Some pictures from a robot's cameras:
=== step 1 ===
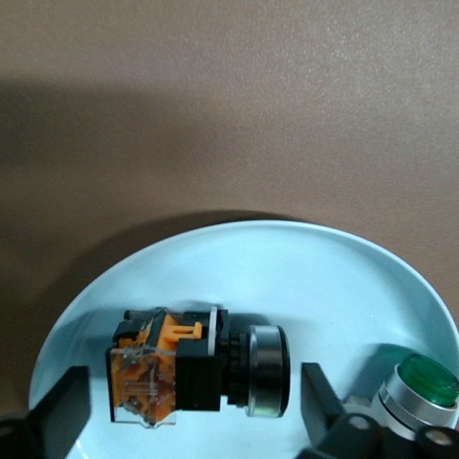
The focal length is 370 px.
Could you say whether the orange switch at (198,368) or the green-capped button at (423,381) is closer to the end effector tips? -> Go with the orange switch.
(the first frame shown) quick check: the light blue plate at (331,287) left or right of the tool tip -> Confirmed: right.
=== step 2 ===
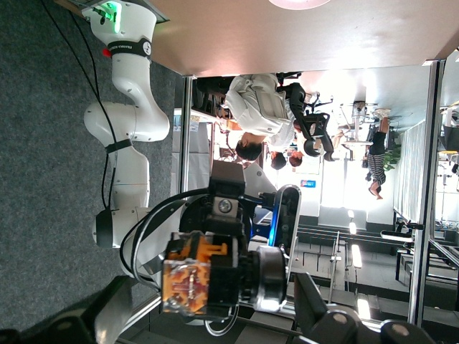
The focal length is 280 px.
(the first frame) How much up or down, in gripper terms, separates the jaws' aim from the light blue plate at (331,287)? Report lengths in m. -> 0.041m up relative to the gripper axis.
